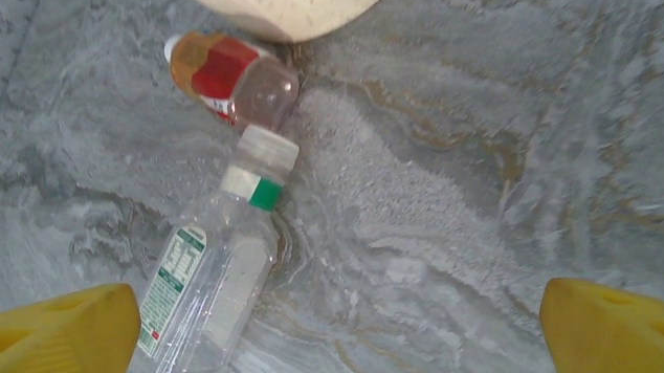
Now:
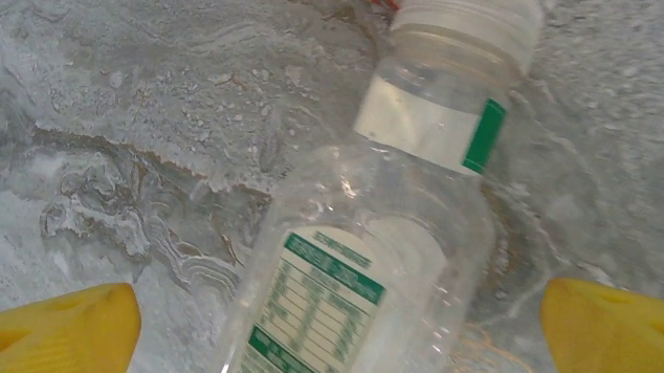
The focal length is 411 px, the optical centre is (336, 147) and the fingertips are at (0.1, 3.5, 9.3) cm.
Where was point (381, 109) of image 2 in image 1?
[229, 180]
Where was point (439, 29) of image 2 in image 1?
[250, 150]
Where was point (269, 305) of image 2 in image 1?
[167, 257]
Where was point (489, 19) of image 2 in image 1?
[267, 148]
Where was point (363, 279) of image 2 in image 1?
[199, 243]
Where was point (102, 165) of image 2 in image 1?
[112, 209]
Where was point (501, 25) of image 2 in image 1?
[272, 151]
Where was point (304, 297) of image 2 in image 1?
[179, 252]
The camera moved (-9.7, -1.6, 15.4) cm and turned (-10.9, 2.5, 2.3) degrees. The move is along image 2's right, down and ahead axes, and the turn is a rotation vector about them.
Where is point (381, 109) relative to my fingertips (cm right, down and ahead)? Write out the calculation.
In image 1: (229, 180)
Lens distortion: small
With the camera's turn undone = (229, 180) rotated by (10.9, -2.5, -2.3) degrees = (209, 106)
Disparity in x = 209 - 381 = -172 px
Pixels from centre = 209 - 336 = -127 px
Depth = (focal length * move right - pixels from centre * move ahead) / disparity = (411 * (-9.7) - (-127) * 15.4) / (-172) = (-3986.7 - (-1955.8)) / (-172) = -2030.9 / (-172) = 11.8 cm
Right of the camera = (x - centre x) * depth / focal length = (381 - 336) * 11.8 / 411 = 1.3 cm
Down from the camera = (y - centre y) * depth / focal length = (109 - 147) * 11.8 / 411 = -1.1 cm
Offset = (right, down, depth) - fingertips = (1.3, -1.1, 11.8) - (0.1, 3.5, 9.3) = (1.2, -4.6, 2.5) cm
Between the fingers? no
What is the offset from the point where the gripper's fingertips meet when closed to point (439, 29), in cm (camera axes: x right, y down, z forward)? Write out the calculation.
In image 1: (250, 150)
Lens distortion: small
With the camera's turn undone = (250, 150) rotated by (10.9, -2.5, -2.3) degrees = (228, 75)
Disparity in x = 228 - 439 = -211 px
Pixels from centre = 228 - 336 = -108 px
Depth = (focal length * move right - pixels from centre * move ahead) / disparity = (411 * (-9.7) - (-108) * 15.4) / (-211) = (-3986.7 - (-1663.2)) / (-211) = -2323.5 / (-211) = 11.0 cm
Right of the camera = (x - centre x) * depth / focal length = (439 - 336) * 11.0 / 411 = 2.8 cm
Down from the camera = (y - centre y) * depth / focal length = (29 - 147) * 11.0 / 411 = -3.2 cm
Offset = (right, down, depth) - fingertips = (2.8, -3.2, 11.0) - (0.1, 3.5, 9.3) = (2.7, -6.7, 1.7) cm
Between the fingers? no
